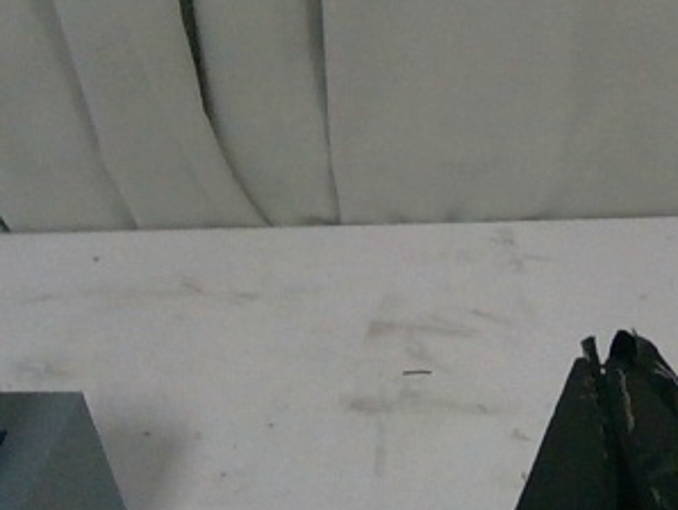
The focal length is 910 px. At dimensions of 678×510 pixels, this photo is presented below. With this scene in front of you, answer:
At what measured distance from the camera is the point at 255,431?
471 millimetres

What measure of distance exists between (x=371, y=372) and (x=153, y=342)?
0.418 feet

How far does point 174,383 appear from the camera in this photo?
1.659ft

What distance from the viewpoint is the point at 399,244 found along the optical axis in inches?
22.94

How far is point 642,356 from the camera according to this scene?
10.2 centimetres

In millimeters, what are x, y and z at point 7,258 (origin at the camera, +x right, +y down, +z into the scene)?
(-207, 0, 619)

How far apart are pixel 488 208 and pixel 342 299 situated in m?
0.112

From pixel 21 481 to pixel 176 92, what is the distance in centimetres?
23.7

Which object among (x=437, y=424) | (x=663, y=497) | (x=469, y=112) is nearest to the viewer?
(x=663, y=497)

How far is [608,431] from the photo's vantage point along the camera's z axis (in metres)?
0.083

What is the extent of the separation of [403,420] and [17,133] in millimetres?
287

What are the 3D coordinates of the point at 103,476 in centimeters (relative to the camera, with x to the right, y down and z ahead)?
(-9.5, 9.1, 40.6)

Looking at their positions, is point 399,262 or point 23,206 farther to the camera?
point 23,206

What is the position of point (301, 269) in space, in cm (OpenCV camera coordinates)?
(-2.1, 0.8, 57.4)

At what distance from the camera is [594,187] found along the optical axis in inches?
21.76

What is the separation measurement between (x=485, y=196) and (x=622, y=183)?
0.284 ft

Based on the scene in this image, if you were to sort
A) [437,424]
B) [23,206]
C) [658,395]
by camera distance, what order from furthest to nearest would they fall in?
[23,206], [437,424], [658,395]

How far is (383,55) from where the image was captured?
1.618 feet

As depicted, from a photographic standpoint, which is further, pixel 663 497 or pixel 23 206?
pixel 23 206

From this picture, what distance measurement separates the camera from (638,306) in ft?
1.670

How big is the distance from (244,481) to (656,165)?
0.980ft

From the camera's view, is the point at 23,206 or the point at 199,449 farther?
the point at 23,206

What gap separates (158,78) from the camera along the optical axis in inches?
20.15
